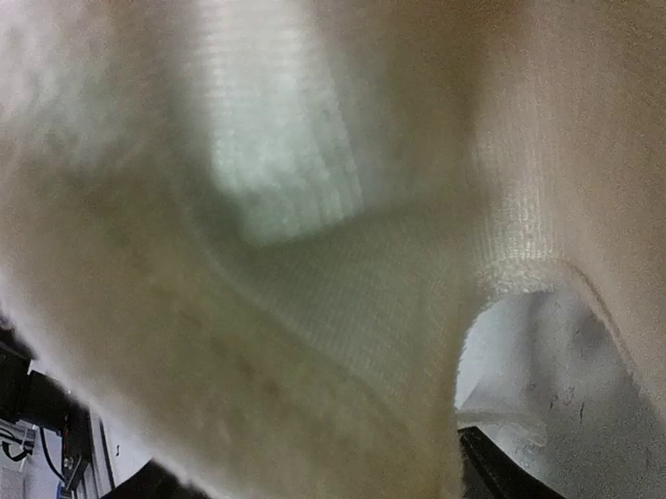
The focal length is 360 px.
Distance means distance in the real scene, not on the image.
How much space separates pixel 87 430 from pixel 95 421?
0.015 metres

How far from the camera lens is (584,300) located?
10.0cm

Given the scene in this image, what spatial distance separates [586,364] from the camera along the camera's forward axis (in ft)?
0.300

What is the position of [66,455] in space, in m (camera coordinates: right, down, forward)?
(-0.286, 0.226, 0.276)

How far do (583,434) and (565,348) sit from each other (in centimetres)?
3.0

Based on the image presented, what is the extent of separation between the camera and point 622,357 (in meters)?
0.084

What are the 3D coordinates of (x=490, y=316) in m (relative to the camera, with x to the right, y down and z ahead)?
(0.061, 0.025, 0.123)

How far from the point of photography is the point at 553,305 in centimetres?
10.8

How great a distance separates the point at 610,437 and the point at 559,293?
53 mm

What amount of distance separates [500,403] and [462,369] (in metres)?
0.020

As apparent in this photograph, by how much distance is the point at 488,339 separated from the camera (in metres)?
0.120

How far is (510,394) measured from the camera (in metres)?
0.104

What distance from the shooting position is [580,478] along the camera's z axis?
0.074m

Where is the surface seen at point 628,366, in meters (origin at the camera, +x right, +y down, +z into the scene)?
(0.095, 0.037, 0.081)

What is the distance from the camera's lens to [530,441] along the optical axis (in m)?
0.091

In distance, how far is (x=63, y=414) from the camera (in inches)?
11.86
